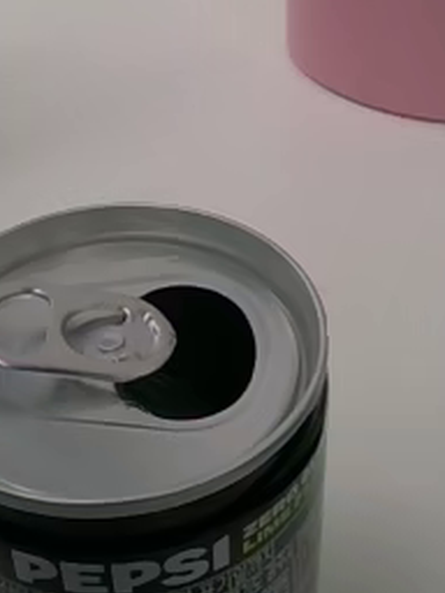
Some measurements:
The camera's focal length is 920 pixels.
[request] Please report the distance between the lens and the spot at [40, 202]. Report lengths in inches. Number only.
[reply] 12.3
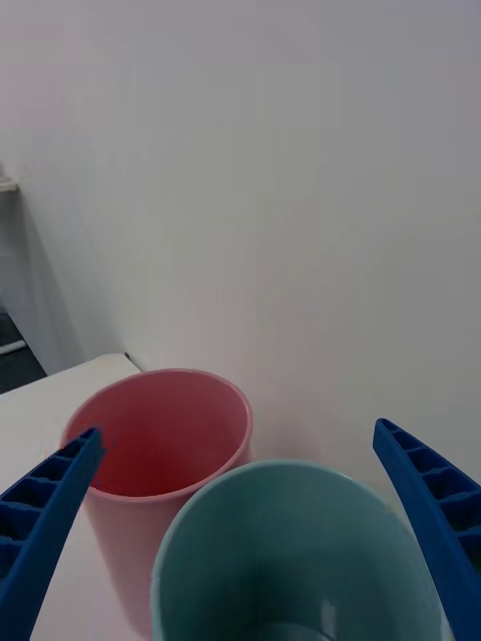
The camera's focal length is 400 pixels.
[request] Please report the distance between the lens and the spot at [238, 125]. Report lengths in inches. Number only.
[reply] 15.5
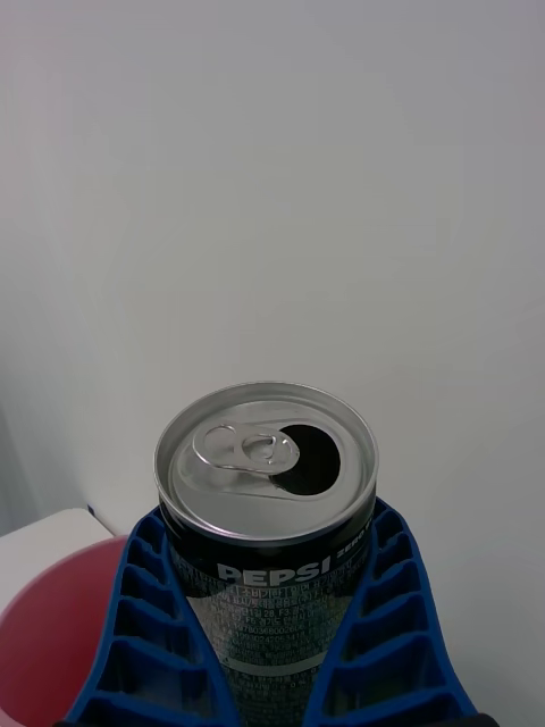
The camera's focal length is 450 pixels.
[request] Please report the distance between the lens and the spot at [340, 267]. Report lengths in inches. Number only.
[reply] 12.5
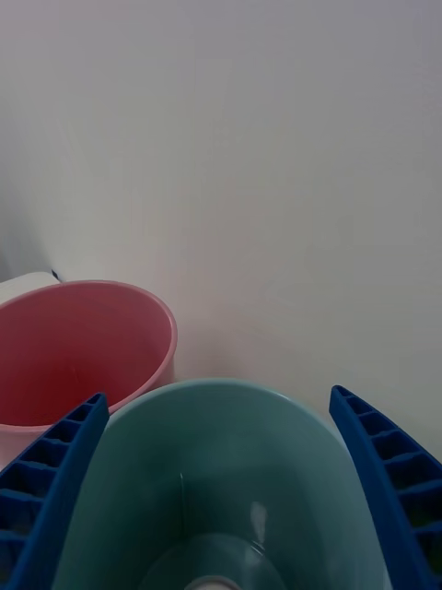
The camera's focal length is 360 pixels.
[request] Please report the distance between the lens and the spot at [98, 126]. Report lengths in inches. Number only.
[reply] 17.5
